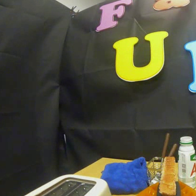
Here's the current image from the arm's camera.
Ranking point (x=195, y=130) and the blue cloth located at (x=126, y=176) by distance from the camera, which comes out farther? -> Point (x=195, y=130).
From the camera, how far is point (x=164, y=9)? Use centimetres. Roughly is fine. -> Approx. 76 centimetres.
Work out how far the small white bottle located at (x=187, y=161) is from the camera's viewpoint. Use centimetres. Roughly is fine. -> Approx. 36 centimetres.
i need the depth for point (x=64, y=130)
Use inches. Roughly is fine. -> Approx. 44 inches.
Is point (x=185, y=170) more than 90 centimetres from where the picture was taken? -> No.
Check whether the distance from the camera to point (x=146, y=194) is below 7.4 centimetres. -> No.
